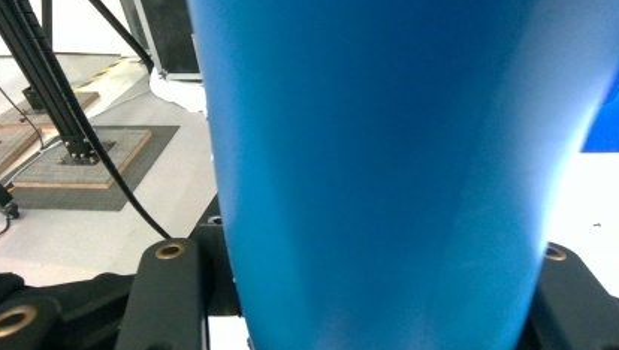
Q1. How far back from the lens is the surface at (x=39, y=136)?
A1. Approximately 5.1 feet.

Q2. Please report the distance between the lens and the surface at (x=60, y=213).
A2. Approximately 3.8 feet.

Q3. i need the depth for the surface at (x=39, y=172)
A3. Approximately 4.4 feet.

